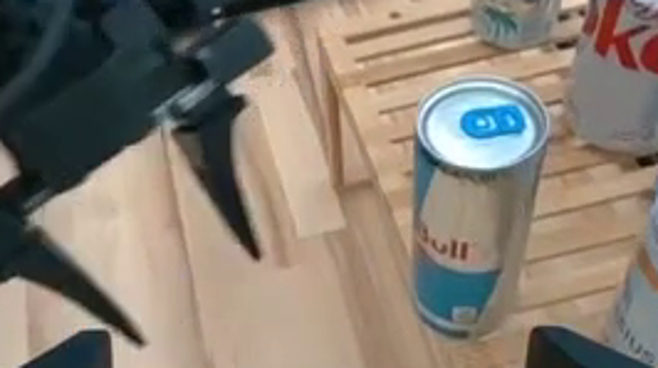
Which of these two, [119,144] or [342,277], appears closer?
[119,144]

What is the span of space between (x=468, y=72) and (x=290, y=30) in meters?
0.340

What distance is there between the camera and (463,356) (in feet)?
1.347

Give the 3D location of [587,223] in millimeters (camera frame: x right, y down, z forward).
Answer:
(142, 23, 461)

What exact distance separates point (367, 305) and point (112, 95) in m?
0.383

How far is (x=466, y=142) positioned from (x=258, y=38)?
0.098 meters

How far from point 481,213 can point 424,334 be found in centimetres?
29.3

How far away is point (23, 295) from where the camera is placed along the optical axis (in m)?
0.646

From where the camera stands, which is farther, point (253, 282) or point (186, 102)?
point (253, 282)

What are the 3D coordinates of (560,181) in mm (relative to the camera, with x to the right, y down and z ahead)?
(133, -1, 483)

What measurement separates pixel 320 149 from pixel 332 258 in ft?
0.399

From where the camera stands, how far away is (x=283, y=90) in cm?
78.8

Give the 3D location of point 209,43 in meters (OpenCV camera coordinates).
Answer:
(-0.051, -0.059, 0.339)

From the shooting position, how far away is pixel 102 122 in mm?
282

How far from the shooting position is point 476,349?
0.413 meters

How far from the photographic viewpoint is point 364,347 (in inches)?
23.73

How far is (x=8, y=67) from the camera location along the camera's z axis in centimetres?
30.0

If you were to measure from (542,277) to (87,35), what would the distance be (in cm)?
27.3

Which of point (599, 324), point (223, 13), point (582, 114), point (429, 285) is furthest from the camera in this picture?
point (223, 13)

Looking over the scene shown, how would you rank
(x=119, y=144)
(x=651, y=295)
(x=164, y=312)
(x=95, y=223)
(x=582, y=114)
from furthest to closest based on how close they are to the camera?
(x=95, y=223)
(x=164, y=312)
(x=582, y=114)
(x=119, y=144)
(x=651, y=295)

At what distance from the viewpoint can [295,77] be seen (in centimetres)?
80.0

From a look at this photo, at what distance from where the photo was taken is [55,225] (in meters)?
0.692

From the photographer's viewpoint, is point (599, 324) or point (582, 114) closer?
point (599, 324)
